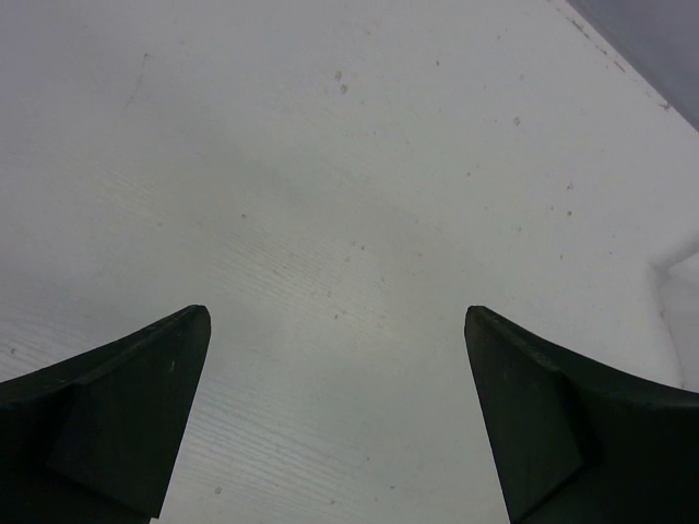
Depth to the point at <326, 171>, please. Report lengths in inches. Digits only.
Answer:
13.0
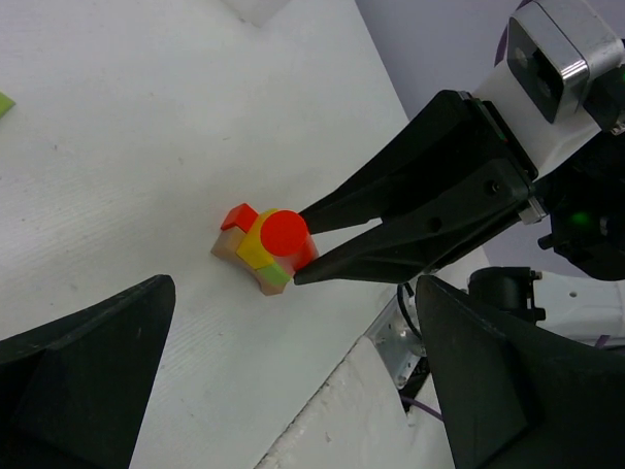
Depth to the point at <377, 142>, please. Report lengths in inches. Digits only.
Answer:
24.3
